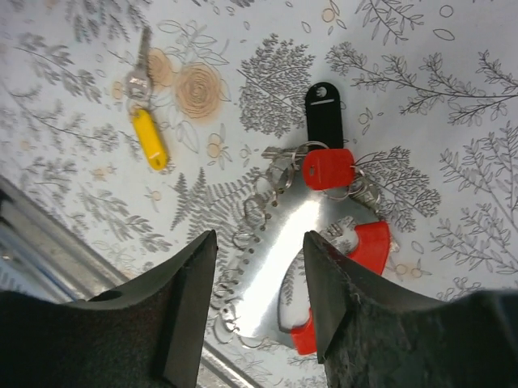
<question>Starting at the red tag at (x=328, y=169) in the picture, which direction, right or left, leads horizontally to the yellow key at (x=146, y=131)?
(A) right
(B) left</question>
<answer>B</answer>
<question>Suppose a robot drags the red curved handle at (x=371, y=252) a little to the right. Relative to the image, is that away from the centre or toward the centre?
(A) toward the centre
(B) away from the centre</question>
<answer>B</answer>
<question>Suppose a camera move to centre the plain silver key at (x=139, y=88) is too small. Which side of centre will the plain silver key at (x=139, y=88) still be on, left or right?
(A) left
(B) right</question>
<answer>A</answer>
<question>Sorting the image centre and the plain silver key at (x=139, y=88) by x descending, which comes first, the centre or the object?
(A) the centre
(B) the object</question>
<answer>A</answer>
